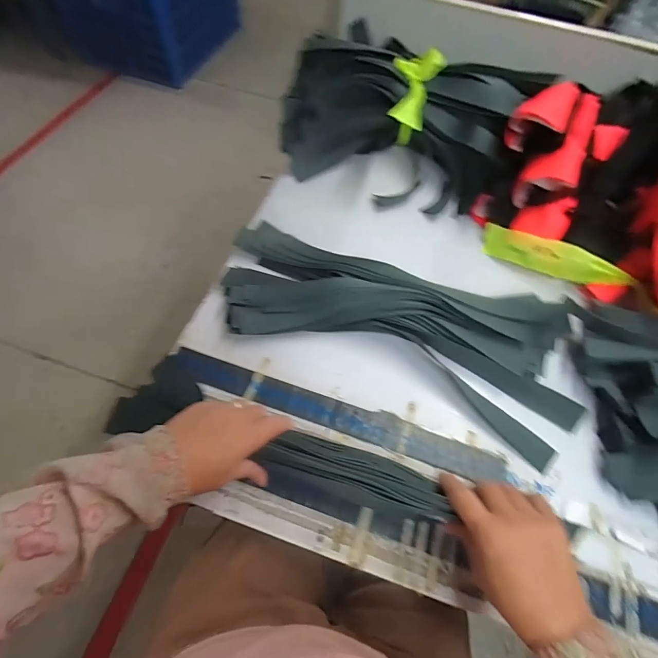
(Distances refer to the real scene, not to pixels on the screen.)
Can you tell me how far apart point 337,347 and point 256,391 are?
126mm

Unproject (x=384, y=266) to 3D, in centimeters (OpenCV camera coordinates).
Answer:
(8.6, -9.6, 59.5)

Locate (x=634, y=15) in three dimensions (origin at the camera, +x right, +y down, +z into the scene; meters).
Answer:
(1.052, -1.080, 1.330)

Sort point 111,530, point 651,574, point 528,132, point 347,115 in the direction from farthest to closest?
1. point 347,115
2. point 528,132
3. point 651,574
4. point 111,530

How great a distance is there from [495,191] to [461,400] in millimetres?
371

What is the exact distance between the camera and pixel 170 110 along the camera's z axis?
1.79 m

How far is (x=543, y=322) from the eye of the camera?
561 millimetres

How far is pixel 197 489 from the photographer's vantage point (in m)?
0.34

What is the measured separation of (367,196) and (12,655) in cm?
122.1

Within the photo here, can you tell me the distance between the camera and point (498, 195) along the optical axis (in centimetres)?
65.2

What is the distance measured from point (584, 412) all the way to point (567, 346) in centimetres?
10.8

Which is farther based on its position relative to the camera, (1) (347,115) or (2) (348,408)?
(1) (347,115)

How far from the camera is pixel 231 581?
1.452ft

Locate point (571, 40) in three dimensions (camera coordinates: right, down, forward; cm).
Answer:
(41.1, -48.8, 65.3)

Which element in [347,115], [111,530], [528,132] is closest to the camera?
[111,530]

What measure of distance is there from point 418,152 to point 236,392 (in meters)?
0.58

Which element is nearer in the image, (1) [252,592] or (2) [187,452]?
(2) [187,452]

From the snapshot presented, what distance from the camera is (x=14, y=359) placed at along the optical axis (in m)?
1.38

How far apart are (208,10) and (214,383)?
224.3 centimetres

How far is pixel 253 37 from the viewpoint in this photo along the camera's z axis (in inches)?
89.67

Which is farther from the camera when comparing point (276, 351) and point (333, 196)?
point (333, 196)

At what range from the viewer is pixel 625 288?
0.59 m

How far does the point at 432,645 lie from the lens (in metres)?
0.44
